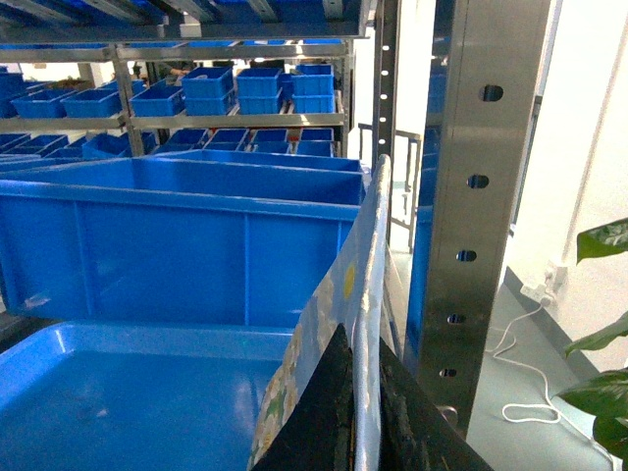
**Which is nearest the camera out of the steel rack post at <482, 196> and the surface at <233, 227>? Answer in a sentence.**
The steel rack post at <482, 196> is nearer the lens.

**Which is nearest the camera out of the surface at <500, 153> and the surface at <57, 35>? Answer in a sentence.**
The surface at <500, 153> is nearer the lens.

**Which is nearest the camera out of the surface at <139, 339> and the surface at <488, 109>? Answer in a sentence.**
The surface at <488, 109> is nearer the lens.

**Which is nearest the camera out of the surface at <106, 392> and the surface at <267, 452>? Answer in a sentence.**
The surface at <267, 452> is nearer the lens.

